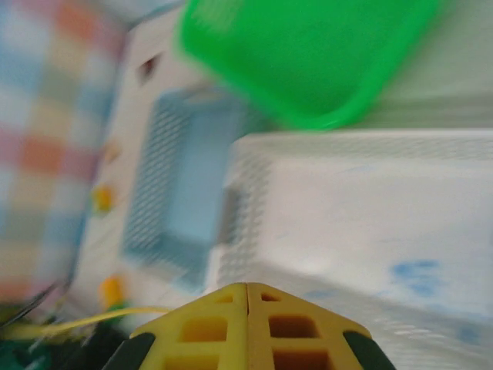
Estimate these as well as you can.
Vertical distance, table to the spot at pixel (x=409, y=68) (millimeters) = 0
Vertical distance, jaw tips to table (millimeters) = 296
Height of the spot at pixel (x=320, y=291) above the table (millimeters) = 0
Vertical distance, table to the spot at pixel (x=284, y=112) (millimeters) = 95
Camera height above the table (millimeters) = 375
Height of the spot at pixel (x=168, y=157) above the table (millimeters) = 34
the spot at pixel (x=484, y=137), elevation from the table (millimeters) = 80
